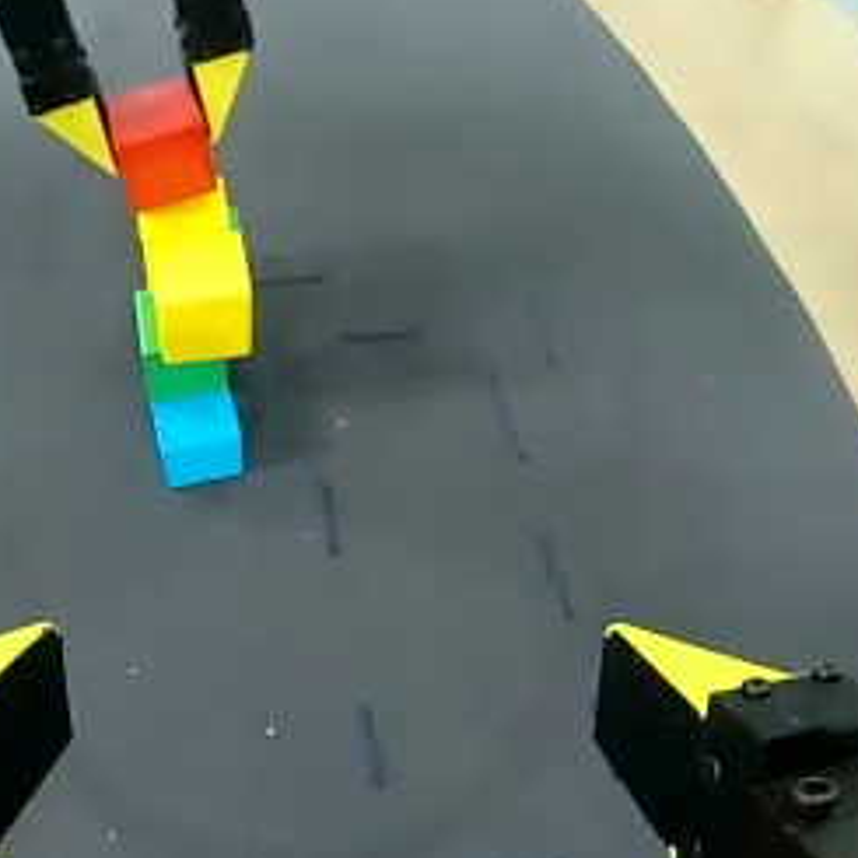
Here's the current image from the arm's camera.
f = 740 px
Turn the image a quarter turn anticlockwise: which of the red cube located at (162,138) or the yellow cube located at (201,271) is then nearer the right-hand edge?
The yellow cube.
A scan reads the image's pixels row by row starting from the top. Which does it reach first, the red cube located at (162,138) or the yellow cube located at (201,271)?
The red cube.
